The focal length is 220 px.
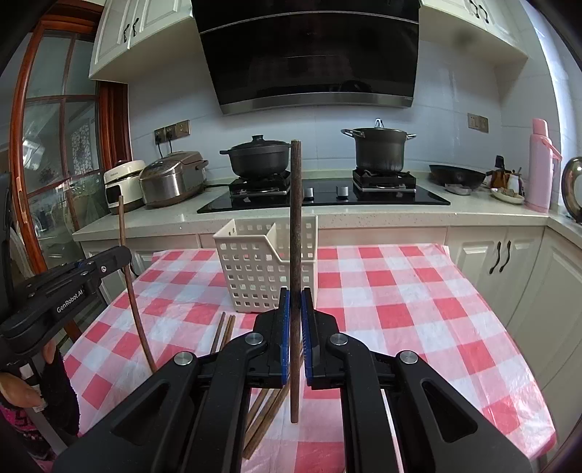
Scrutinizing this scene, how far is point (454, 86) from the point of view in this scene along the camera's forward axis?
761 mm

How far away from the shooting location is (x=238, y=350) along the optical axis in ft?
0.236

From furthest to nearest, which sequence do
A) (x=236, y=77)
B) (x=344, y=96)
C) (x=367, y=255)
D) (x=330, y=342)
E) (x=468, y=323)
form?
(x=344, y=96), (x=236, y=77), (x=367, y=255), (x=468, y=323), (x=330, y=342)

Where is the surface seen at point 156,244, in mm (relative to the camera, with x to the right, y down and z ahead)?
(-456, 14, 653)

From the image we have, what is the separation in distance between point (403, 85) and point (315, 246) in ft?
2.983

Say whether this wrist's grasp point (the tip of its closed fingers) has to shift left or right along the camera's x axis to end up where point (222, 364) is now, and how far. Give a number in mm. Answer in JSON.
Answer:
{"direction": "left", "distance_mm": 24}

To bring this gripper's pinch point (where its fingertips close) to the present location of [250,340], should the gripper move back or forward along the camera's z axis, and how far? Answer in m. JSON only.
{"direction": "back", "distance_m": 0.052}

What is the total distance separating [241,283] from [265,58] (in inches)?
34.57

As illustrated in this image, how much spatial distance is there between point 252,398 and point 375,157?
0.748 metres

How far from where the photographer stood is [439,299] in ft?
1.107

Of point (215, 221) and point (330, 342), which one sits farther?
point (215, 221)

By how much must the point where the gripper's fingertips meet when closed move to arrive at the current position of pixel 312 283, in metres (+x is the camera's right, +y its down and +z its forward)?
(0.028, 0.026, 0.193)

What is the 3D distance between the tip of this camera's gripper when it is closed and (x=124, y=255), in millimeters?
162

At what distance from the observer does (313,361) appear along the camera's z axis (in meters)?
0.071

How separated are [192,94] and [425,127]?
124.3 cm

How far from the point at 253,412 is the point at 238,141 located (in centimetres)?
112.2

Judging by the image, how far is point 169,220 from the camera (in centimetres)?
62.5

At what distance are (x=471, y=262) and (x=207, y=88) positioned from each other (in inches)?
55.39

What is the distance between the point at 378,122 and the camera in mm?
696

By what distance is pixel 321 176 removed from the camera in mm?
1042

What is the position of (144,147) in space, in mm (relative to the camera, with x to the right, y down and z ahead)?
(-919, -577, 1083)

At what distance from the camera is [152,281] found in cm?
47.9

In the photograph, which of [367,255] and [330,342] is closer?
[330,342]

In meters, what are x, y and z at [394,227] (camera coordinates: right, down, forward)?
(0.266, -0.034, 0.541)

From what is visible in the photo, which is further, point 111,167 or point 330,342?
point 111,167

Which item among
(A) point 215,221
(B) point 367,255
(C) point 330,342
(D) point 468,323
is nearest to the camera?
(C) point 330,342

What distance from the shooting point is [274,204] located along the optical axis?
628mm
